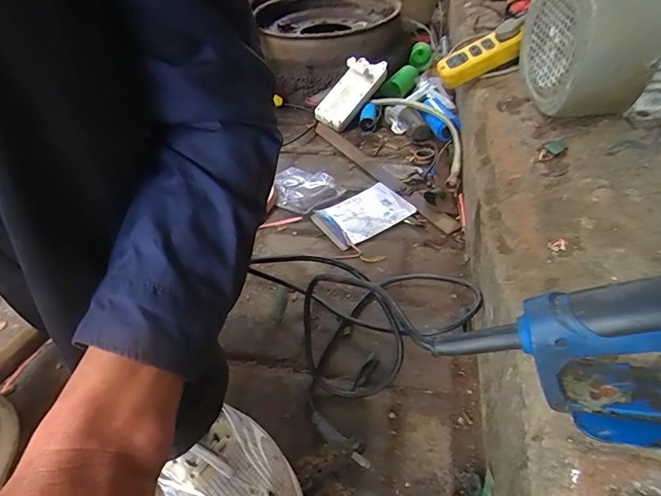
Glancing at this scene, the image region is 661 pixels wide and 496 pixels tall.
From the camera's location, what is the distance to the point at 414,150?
881 mm

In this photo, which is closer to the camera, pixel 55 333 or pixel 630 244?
pixel 55 333

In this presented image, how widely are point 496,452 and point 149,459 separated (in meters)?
0.321

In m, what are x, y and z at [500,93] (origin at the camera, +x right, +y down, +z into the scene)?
(0.274, -0.249, 0.681)

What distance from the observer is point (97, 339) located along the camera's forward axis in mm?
212

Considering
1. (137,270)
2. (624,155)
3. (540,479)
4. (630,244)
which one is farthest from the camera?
(624,155)

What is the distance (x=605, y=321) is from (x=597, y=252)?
185mm

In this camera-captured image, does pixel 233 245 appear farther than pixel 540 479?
No

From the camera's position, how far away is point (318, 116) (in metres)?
0.983

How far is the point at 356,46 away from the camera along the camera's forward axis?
106.4 centimetres

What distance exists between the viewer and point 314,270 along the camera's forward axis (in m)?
0.643

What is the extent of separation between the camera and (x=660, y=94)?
0.536 meters

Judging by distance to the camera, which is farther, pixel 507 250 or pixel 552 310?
pixel 507 250

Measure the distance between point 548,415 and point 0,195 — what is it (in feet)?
1.162

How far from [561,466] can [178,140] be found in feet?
1.072

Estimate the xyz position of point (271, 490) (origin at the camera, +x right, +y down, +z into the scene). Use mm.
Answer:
(-53, 215, 375)

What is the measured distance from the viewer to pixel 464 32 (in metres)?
1.076

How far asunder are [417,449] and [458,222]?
379 millimetres

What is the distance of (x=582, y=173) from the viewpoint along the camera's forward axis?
0.499 metres

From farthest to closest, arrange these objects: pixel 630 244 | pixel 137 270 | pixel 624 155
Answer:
pixel 624 155 > pixel 630 244 > pixel 137 270

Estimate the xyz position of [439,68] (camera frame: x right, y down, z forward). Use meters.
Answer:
(0.209, -0.343, 0.807)

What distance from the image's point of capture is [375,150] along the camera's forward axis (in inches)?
35.90

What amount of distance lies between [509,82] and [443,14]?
119.9cm
